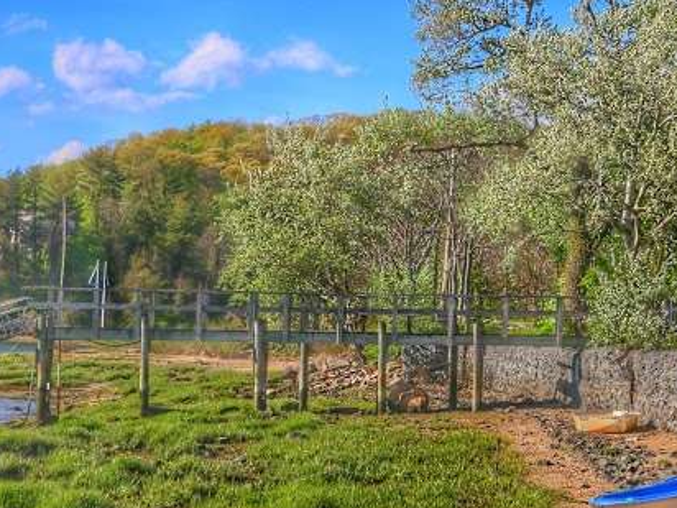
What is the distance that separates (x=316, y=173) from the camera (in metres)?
33.7

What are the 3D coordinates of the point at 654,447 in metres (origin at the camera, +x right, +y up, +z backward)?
(5.44, -3.34, -16.89)

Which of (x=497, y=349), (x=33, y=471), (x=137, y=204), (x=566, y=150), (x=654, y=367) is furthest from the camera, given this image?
(x=137, y=204)

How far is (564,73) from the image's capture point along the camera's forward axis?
25269 millimetres

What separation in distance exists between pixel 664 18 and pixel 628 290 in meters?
7.06

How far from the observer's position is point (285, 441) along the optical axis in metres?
18.7

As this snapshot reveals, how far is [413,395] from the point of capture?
2701cm

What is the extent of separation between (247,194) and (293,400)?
32.7ft

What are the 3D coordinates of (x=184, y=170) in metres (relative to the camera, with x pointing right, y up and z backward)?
(-10.26, 5.71, -71.80)

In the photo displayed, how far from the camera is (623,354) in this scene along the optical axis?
71.8 feet

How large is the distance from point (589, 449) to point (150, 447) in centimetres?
765

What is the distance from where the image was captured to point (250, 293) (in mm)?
26060

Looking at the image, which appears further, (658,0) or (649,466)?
(658,0)

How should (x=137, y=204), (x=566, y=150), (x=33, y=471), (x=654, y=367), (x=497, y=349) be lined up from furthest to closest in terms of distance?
(x=137, y=204) → (x=497, y=349) → (x=566, y=150) → (x=654, y=367) → (x=33, y=471)

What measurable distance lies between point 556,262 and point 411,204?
234 inches

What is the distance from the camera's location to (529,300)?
97.6 feet

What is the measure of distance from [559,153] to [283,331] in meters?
8.60

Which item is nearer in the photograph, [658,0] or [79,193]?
[658,0]

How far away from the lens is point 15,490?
12.4m

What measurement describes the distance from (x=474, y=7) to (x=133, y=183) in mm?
42583

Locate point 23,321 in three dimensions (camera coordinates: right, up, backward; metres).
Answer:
(-7.43, -1.63, -25.69)

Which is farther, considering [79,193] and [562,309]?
[79,193]

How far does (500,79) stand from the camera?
1098 inches
